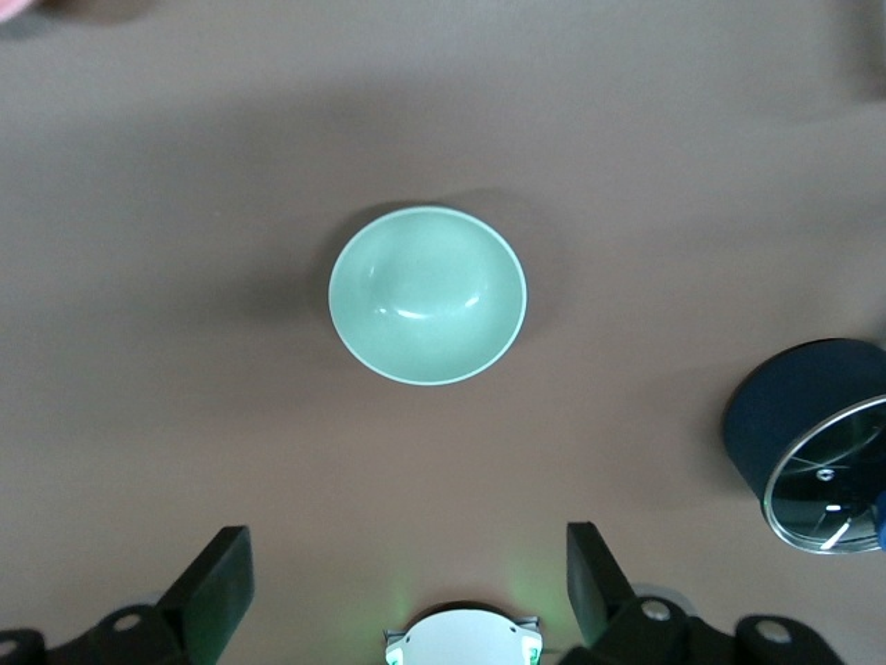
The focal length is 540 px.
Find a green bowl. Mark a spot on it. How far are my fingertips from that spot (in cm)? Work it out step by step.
Where the fingertips would meet: at (410, 529), depth ≈ 16.4 cm
Green bowl: at (425, 284), depth ≈ 40.7 cm
Forward = object depth - fingertip depth = 40.7 - 16.4 = 24.3 cm
Right of the fingertips ≈ -0.5 cm
Down from the fingertips ≈ -9.8 cm
Total distance = √(forward² + right² + down²) = √(24.3² + (-0.5)² + (-9.8)²) = 26.2 cm
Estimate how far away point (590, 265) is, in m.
0.412
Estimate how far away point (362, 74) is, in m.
0.342
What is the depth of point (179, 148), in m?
0.361
